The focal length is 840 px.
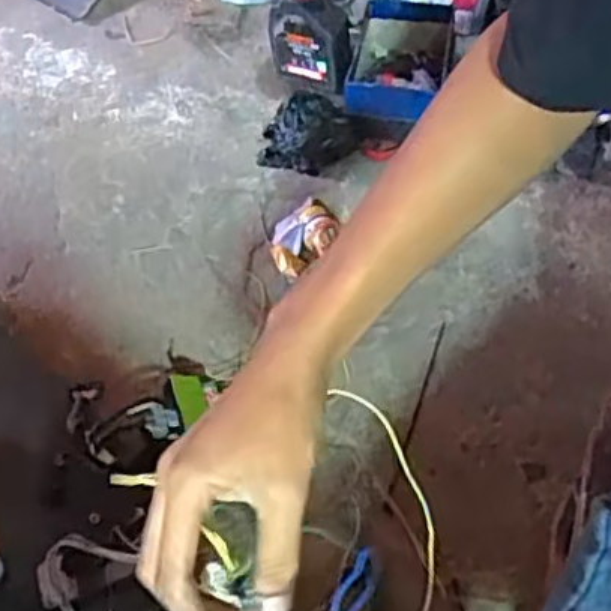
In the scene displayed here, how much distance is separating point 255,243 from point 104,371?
274 mm

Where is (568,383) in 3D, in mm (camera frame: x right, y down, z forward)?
(308, 87, 1036)

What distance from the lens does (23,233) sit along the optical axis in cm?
123.3

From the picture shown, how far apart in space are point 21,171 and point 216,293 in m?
0.421

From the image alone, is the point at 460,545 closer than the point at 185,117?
Yes

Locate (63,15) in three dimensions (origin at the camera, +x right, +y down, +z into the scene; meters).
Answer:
(-0.458, -0.546, 1.501)

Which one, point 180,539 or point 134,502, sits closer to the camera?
point 180,539

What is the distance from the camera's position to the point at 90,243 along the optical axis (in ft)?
3.958

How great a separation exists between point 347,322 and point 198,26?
1.094 metres

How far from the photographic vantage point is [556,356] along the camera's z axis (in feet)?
3.454

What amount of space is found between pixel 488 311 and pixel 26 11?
1.052 meters

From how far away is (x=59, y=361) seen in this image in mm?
1081

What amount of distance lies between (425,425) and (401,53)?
63.0 centimetres

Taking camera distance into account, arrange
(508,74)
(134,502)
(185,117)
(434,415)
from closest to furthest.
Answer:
(508,74), (134,502), (434,415), (185,117)

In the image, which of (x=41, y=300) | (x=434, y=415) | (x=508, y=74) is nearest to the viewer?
(x=508, y=74)

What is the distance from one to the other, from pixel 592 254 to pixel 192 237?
0.544 m

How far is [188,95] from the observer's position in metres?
1.356

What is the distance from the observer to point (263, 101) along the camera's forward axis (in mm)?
1311

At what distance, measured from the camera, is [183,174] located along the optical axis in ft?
4.176

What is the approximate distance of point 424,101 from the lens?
47.15 inches

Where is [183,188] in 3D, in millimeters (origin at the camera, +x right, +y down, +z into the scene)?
(-186, -179, 1259)

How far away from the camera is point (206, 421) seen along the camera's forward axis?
47.6cm
